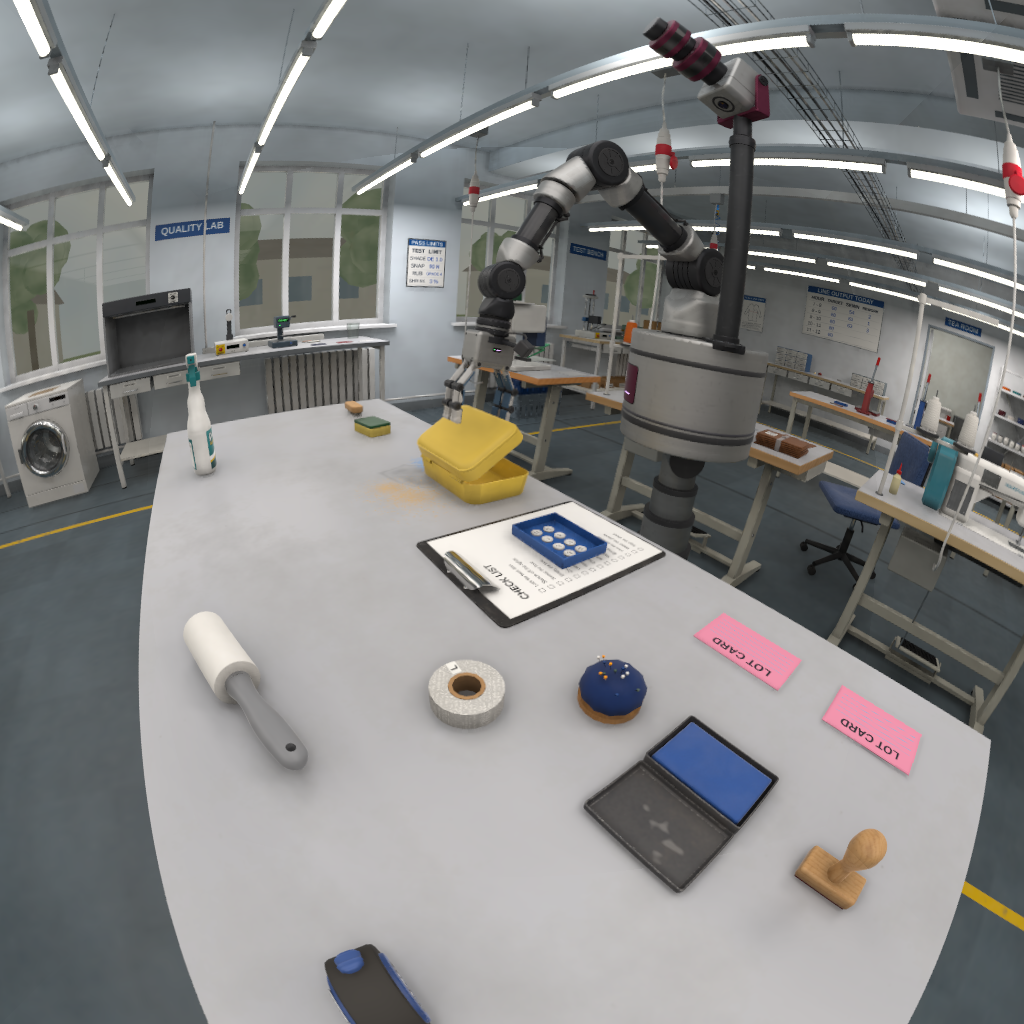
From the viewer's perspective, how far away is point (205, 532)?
66.0 centimetres

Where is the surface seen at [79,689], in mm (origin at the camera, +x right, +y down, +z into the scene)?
(-1644, 675, 1126)

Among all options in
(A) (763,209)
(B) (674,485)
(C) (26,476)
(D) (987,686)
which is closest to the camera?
(B) (674,485)

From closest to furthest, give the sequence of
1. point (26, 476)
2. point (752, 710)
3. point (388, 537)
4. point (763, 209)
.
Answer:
point (752, 710) < point (388, 537) < point (26, 476) < point (763, 209)

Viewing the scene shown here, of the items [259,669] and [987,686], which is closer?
[259,669]

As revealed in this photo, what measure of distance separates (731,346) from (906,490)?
1.356 meters

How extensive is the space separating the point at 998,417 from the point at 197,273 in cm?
945.9

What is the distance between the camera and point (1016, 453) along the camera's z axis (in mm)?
3395

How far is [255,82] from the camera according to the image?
1920 millimetres

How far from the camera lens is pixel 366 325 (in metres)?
4.150

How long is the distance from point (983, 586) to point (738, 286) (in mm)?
3463

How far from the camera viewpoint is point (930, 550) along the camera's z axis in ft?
4.015

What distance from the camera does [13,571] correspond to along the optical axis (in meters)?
1.596

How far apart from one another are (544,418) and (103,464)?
3.931 meters

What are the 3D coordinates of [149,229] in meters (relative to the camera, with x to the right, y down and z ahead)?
(-3.181, -2.479, 2.652)

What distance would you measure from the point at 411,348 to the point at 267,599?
453.8 cm

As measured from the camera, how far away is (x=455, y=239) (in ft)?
14.283

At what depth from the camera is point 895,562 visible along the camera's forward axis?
1.352m

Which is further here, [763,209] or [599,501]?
[763,209]

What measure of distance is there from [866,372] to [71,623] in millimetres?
8748

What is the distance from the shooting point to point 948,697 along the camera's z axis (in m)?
1.317

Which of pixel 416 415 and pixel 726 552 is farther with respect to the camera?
pixel 416 415

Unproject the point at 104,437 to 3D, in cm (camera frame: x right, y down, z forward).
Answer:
(-355.4, -65.0, 291.8)
